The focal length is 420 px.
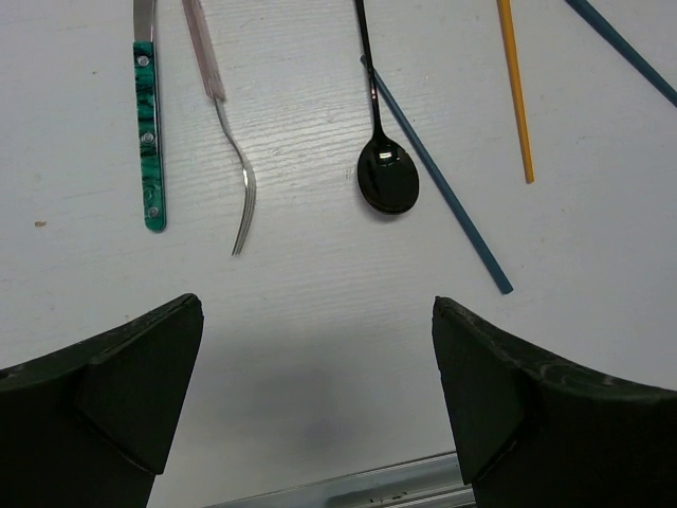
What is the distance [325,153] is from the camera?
0.274m

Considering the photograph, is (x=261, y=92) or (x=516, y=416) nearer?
(x=516, y=416)

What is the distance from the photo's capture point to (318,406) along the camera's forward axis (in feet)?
0.929

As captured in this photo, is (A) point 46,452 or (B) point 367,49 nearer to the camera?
(A) point 46,452

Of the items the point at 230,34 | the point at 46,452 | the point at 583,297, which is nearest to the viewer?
the point at 46,452

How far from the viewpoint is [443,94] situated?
279 mm

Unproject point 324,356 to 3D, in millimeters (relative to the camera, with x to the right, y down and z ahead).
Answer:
(-4, 66, 282)

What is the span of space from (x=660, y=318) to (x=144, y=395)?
1.145 feet

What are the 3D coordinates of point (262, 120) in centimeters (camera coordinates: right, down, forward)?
(-4.4, -9.0, 27.0)

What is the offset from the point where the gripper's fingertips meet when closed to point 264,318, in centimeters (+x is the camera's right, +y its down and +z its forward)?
(-3.8, 2.3, 12.7)

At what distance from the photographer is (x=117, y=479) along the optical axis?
9.3 cm

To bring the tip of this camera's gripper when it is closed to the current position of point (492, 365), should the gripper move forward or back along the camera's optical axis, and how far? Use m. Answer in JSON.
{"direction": "back", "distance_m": 0.058}

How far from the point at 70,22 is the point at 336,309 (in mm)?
248

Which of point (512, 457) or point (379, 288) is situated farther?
point (379, 288)

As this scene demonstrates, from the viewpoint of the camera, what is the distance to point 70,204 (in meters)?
0.263

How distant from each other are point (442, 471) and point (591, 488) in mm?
265

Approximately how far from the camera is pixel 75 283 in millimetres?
266

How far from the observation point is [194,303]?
14.2cm

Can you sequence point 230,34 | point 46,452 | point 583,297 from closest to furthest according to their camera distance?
1. point 46,452
2. point 230,34
3. point 583,297

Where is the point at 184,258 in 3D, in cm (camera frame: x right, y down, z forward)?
(-9.5, 0.0, 27.0)

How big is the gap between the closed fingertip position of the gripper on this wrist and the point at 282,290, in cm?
13.0

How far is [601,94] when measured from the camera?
288 millimetres

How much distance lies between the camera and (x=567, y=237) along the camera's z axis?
291 mm

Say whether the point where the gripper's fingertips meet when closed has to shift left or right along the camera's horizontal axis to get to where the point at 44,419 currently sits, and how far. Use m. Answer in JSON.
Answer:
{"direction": "left", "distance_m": 0.043}

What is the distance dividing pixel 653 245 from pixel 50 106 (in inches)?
16.55

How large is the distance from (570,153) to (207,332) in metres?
0.278

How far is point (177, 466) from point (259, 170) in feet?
0.674
